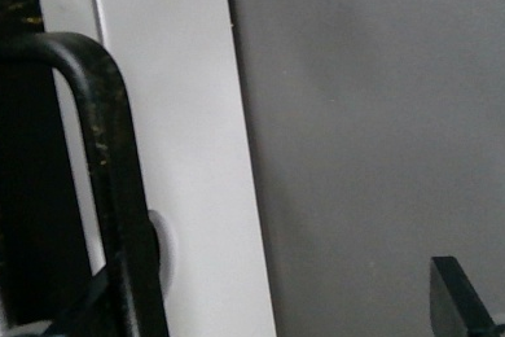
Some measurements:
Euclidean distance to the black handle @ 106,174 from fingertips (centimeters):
7.6
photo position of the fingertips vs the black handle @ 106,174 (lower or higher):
lower
